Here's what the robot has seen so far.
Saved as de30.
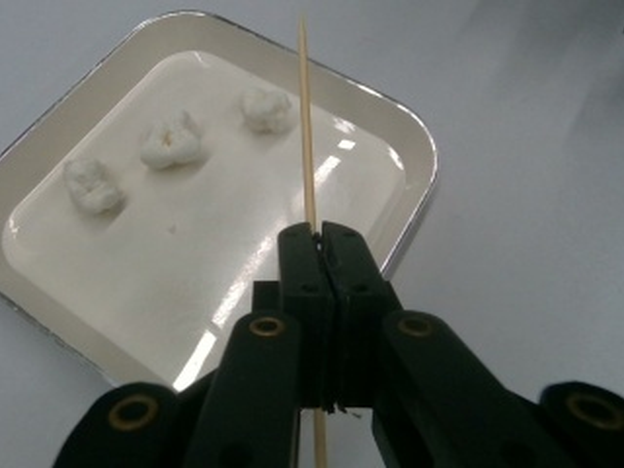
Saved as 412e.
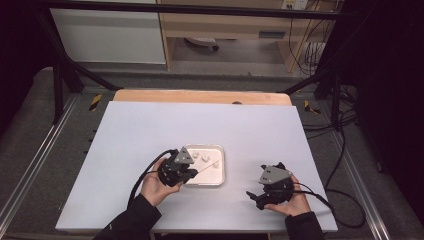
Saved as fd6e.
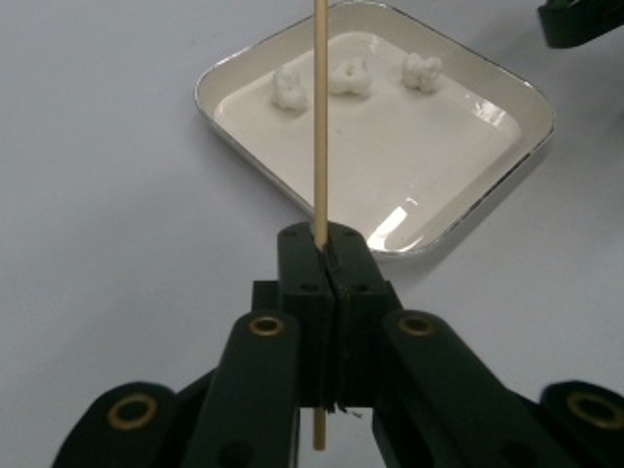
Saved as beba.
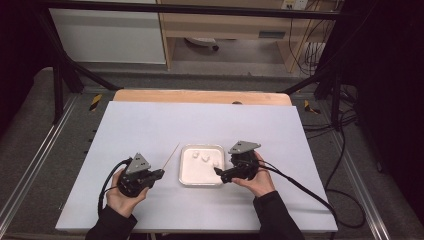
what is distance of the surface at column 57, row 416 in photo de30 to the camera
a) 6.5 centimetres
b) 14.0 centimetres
b
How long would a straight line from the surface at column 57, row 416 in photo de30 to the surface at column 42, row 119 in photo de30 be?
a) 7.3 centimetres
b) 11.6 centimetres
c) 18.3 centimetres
b
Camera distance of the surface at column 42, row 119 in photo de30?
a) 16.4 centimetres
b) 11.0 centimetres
a
